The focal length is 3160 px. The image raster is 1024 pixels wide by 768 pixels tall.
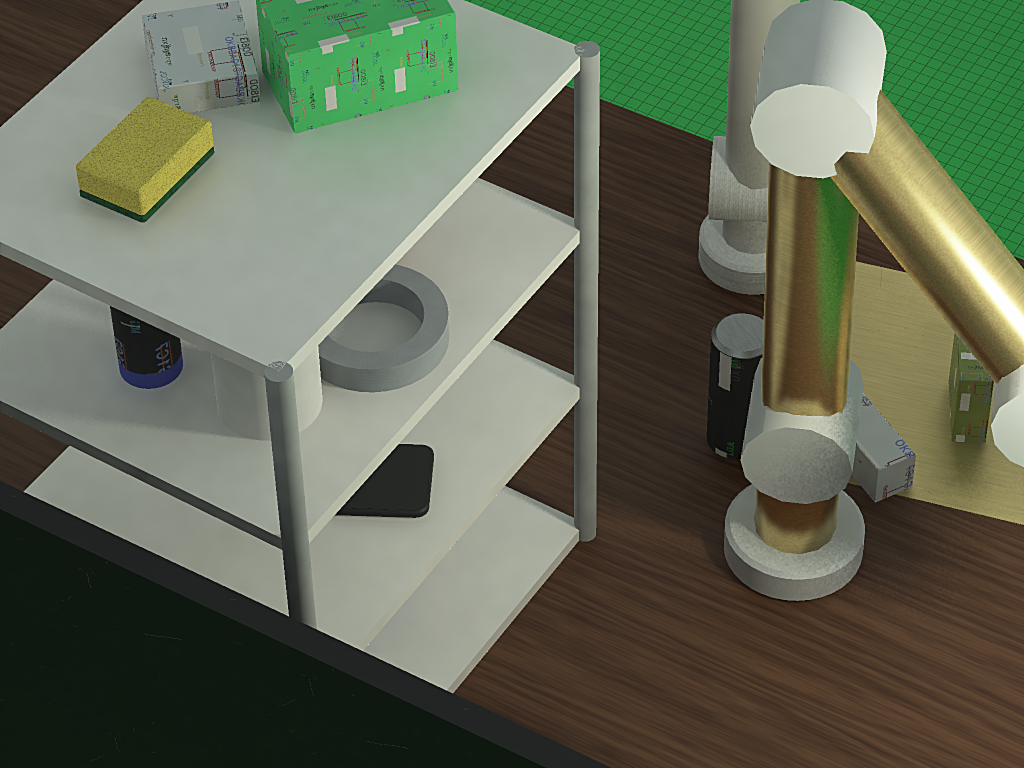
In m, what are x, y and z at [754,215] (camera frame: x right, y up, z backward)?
(0.216, 0.150, -2.819)

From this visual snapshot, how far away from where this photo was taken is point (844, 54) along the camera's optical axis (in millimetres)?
2260

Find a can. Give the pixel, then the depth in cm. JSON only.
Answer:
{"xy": [732, 381], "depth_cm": 266.1}

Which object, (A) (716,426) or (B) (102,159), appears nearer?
(B) (102,159)

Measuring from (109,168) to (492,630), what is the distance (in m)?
0.607

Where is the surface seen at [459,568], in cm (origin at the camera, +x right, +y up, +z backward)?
(-4.4, -15.4, -263.7)

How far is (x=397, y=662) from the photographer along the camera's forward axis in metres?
2.568

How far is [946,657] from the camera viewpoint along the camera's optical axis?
8.465ft

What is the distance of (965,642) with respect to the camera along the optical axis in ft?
8.500

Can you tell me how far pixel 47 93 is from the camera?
2270mm

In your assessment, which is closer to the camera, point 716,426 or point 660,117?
point 716,426

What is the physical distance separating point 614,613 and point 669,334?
330mm

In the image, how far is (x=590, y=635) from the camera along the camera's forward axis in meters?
2.601

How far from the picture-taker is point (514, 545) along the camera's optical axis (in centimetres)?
265.4

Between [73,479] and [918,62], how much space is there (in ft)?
6.144

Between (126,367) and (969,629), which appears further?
(969,629)

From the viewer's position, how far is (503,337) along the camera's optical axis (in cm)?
284.3

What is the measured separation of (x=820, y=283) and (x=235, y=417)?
46.2cm
